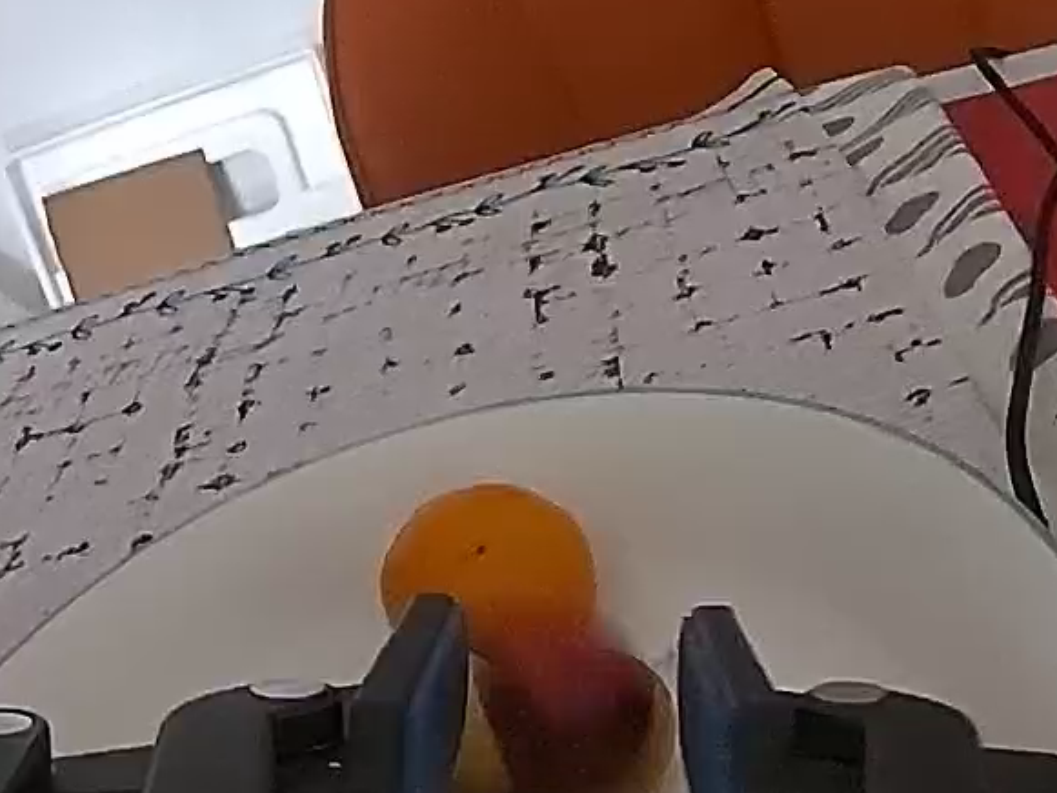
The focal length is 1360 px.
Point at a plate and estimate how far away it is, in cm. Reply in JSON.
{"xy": [859, 553], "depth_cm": 22.3}
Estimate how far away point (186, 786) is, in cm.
8.0
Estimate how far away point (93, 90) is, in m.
1.721
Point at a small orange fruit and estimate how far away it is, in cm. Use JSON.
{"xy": [506, 553], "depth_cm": 23.9}
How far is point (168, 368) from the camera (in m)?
0.432
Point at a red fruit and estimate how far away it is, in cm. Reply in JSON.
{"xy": [566, 701], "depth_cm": 21.2}
